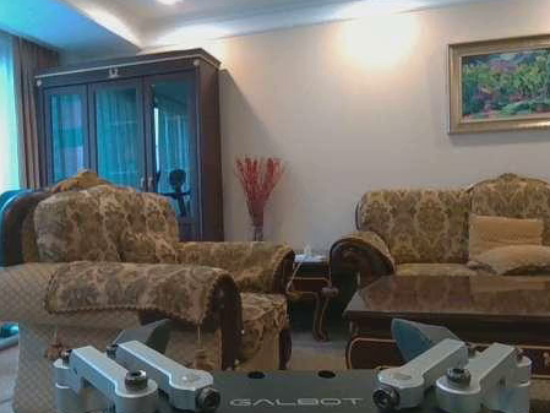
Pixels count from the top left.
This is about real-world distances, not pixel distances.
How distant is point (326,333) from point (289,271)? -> Approx. 0.77 metres
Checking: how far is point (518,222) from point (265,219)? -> Approx. 1.82 metres
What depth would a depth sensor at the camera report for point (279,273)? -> Approx. 2.39 metres
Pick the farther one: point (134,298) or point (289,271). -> Point (289,271)
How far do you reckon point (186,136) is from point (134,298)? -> Approx. 2.35 metres
